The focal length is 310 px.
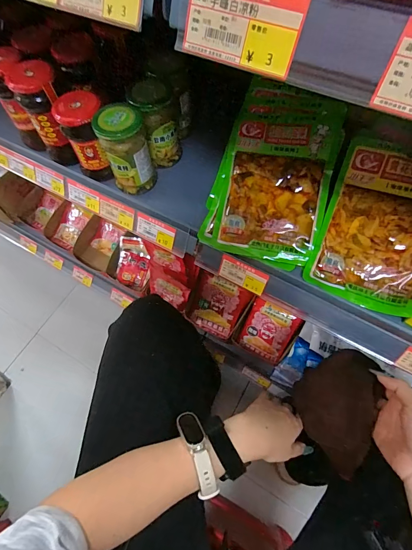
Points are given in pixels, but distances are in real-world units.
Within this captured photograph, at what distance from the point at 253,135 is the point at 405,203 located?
0.21 m

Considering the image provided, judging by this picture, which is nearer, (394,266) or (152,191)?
(394,266)

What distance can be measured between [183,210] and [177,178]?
52 mm

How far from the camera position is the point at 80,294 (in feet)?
3.08

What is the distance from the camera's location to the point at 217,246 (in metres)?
0.43

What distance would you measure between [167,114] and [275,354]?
51.5 cm

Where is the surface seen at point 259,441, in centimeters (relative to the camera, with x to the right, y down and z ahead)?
(5.8, 17.8, 33.5)

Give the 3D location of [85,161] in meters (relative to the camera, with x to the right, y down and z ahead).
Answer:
(-0.179, -0.168, 0.465)

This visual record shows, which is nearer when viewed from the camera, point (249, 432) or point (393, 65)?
point (393, 65)

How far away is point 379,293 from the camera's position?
37.8cm

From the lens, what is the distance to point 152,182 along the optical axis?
47.8cm

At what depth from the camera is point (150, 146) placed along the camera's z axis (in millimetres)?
463

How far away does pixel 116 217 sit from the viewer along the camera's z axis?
49.9cm

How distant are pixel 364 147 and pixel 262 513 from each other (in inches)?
28.53

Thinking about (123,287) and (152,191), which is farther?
(123,287)

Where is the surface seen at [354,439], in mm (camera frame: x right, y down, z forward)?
(184, 202, 387)

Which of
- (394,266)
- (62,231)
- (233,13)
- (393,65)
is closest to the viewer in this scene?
(393,65)

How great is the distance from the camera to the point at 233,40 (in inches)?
7.13

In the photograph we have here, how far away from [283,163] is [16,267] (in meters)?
1.36

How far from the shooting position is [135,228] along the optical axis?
1.602 ft

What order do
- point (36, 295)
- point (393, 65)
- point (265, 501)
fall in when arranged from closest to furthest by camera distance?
point (393, 65)
point (265, 501)
point (36, 295)

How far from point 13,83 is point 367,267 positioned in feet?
1.69

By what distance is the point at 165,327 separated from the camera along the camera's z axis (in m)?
0.50
